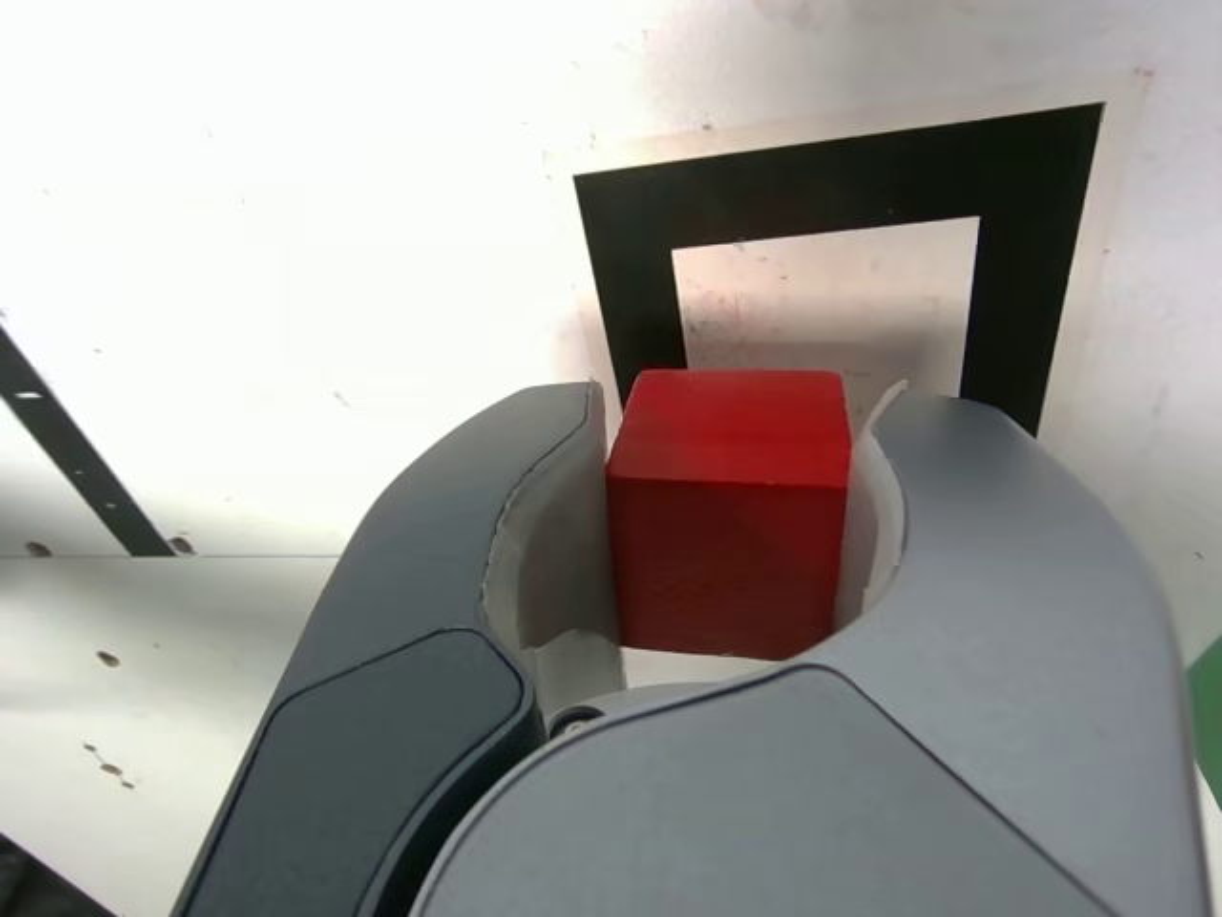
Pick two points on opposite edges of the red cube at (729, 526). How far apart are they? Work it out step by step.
Real size ≈ 5.0 cm
Edges: (729, 369), (729, 654)
Size in pixels = 654 − 369 = 285 px
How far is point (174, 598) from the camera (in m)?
0.28
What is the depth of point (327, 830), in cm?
6.0
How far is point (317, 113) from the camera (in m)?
0.15
